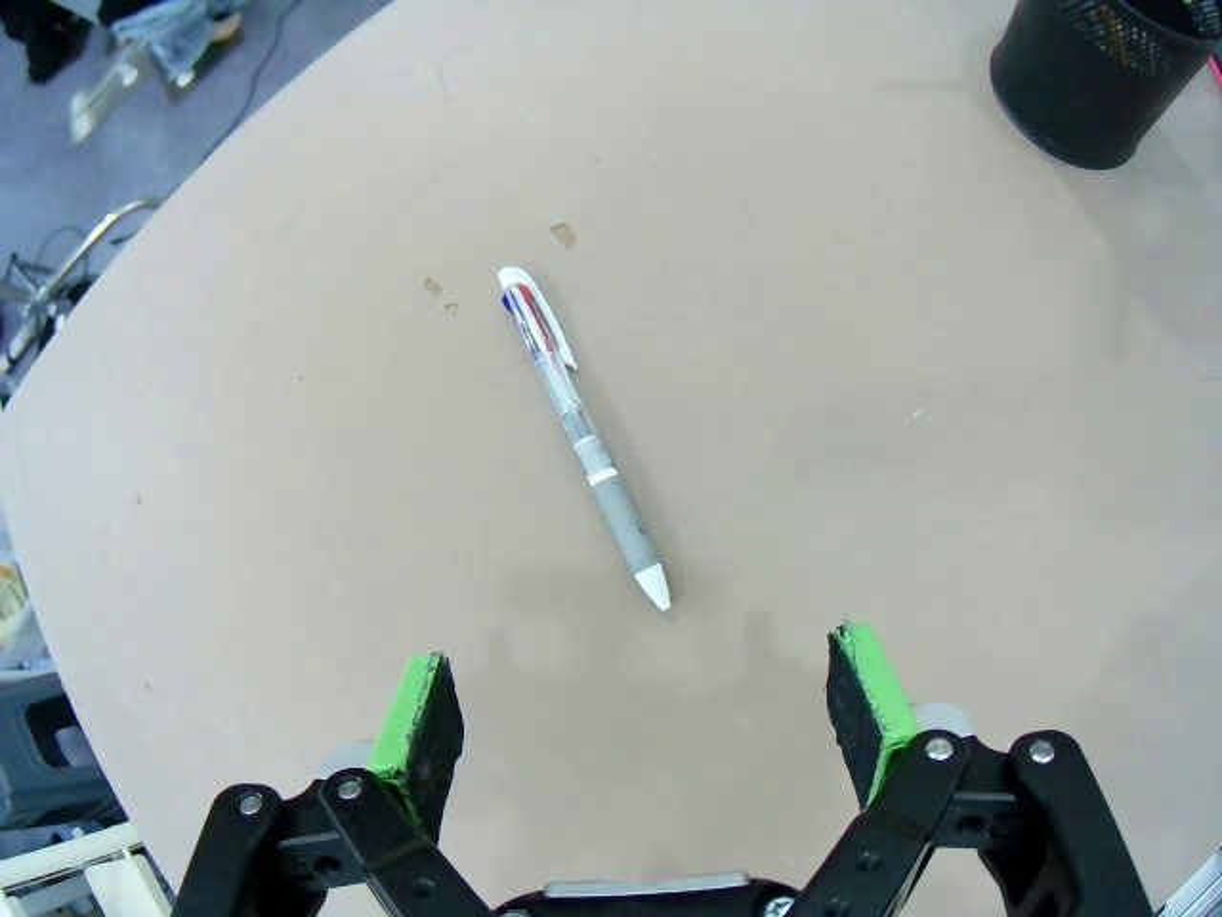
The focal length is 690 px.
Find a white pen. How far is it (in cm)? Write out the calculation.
Pixel: (583, 436)
Edge pixels: (510, 269), (668, 608)
Span in pixels = sqrt((668 - 510)^2 + (608 - 269)^2) = 374 px
Actual span ≈ 14.1 cm
Depth = focal length * actual span / span in pixels = 690 * 14.1 / 374 = 26.0 cm
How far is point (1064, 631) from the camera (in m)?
0.217
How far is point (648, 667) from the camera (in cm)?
24.3
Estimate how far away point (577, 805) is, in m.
0.242
